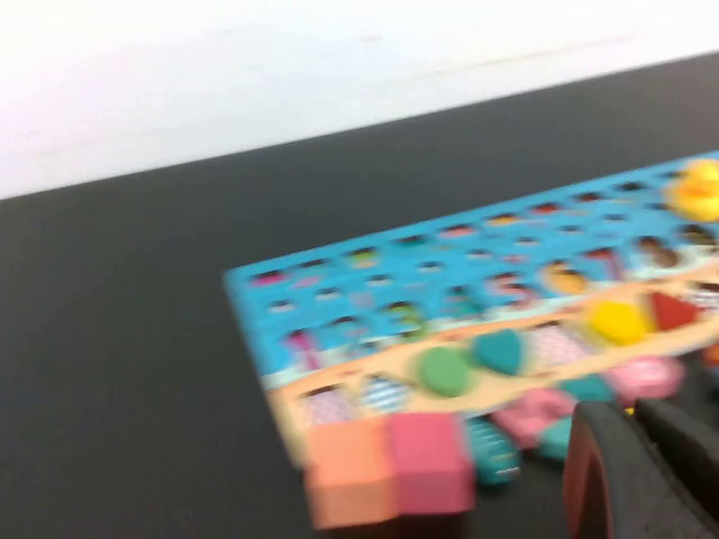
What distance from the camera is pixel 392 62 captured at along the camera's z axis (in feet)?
2.121

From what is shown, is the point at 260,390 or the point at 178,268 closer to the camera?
the point at 260,390

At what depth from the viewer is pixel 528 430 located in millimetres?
357

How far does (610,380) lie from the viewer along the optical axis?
15.12 inches

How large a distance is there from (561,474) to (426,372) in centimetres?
9.1

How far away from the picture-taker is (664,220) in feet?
1.673

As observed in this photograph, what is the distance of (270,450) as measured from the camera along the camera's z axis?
361 mm

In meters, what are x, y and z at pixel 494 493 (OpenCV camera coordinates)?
(0.064, 0.106, 0.333)

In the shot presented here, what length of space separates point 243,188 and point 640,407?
1.625 feet

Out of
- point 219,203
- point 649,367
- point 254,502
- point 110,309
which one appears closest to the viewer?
point 254,502

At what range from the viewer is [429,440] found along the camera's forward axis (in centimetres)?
32.6

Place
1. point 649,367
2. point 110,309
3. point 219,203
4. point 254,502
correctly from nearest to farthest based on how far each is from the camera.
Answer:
point 254,502
point 649,367
point 110,309
point 219,203

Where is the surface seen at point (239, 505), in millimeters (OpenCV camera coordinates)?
(-60, 112, 335)

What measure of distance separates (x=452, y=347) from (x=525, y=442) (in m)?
0.076

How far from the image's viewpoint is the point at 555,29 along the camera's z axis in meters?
0.699

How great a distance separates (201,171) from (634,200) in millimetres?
360

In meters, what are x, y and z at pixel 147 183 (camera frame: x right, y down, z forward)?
(-0.183, -0.079, 0.586)

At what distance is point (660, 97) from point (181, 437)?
23.30 inches

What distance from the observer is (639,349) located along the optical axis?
0.403m

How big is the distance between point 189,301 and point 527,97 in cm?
43.7

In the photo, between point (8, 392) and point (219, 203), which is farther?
point (219, 203)

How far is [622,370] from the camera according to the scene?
0.389m

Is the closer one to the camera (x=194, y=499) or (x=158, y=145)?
(x=194, y=499)
